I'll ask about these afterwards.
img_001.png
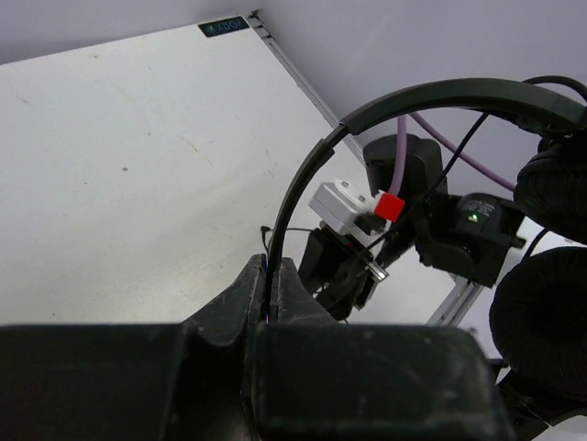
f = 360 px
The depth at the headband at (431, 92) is 108mm.
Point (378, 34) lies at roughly 633mm from the camera.
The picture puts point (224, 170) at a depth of 584mm.
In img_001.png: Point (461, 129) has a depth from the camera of 620mm.
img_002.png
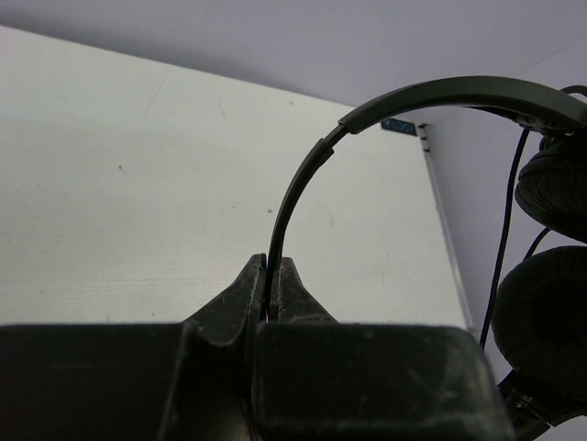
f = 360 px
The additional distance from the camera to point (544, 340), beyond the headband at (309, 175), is 32mm.
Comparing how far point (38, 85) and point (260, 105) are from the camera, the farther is point (260, 105).
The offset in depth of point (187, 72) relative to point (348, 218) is -80mm.
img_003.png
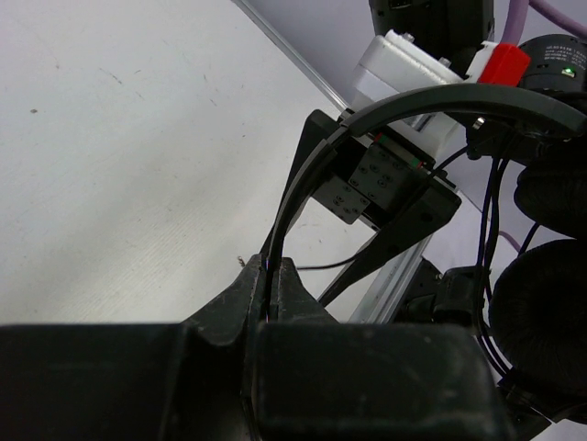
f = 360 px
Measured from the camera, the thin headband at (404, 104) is 111mm away.
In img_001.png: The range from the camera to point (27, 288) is 418mm.
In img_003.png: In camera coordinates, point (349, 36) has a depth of 625mm.
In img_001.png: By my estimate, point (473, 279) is 339mm from the camera.
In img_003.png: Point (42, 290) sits 377mm from the camera.
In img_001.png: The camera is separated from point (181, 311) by 477mm.
